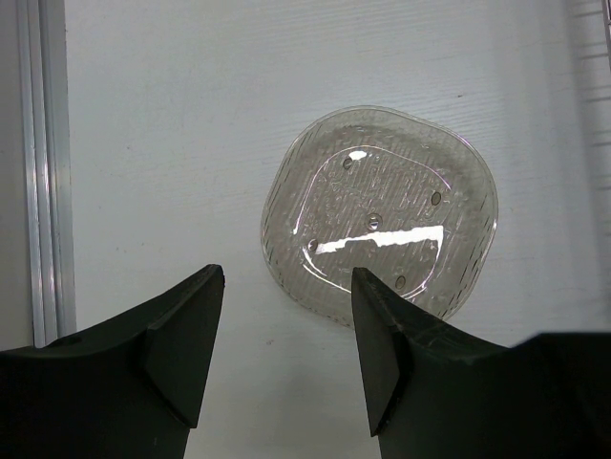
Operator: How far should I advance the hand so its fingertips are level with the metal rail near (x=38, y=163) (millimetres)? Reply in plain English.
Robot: Looking down the gripper's axis, the fingertips are behind the metal rail near (x=38, y=163) by 172 mm.
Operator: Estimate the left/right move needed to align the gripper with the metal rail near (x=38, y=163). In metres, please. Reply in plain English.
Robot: Laterally, the metal rail near (x=38, y=163) lies away from the gripper tips by 0.23 m left.
